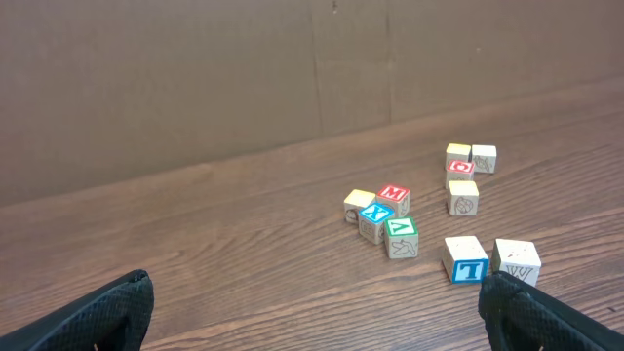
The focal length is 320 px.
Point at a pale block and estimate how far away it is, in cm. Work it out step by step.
Position in the image: (464, 256)
Endpoints: (465, 236), (465, 282)
Size in the image = 282 - 236 = 46 px
Actual size ≈ 4.2 cm
Depth = focal length * actual size / size in the image = 320 * 4.2 / 46 = 29.2 cm
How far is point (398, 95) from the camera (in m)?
0.636
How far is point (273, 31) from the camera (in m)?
0.537
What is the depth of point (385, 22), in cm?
57.2
